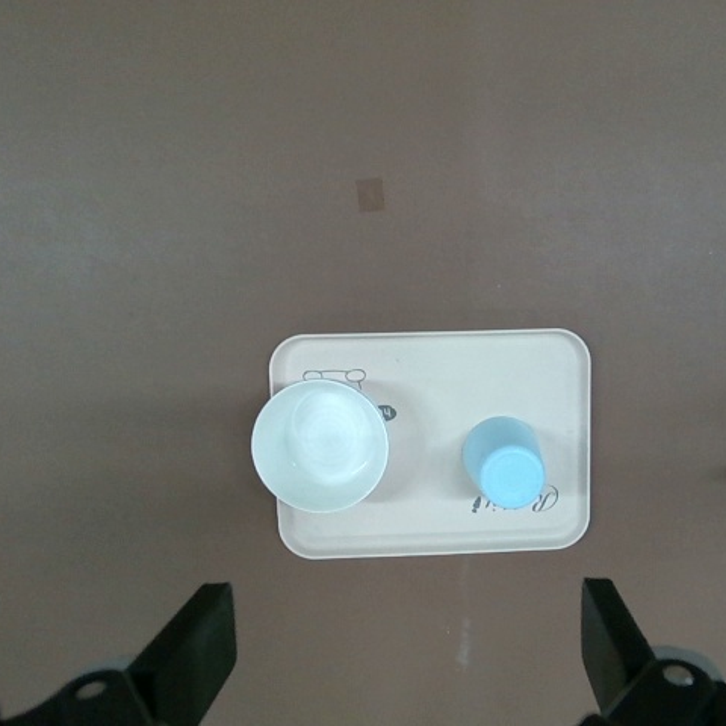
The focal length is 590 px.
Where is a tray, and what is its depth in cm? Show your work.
Location: (434, 384)
Edges: (428, 333), (433, 554)
Span in the image = √((433 − 428)² + (554 − 333)²) = 221 px
Physical span ≈ 22.1 cm
Depth = focal length × physical span / span in the image = 590 × 22.1 / 221 = 59.0 cm
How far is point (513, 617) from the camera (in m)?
0.601
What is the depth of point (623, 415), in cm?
58.2
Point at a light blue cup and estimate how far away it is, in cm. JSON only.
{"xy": [501, 452], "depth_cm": 48.7}
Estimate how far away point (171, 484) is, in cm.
57.0
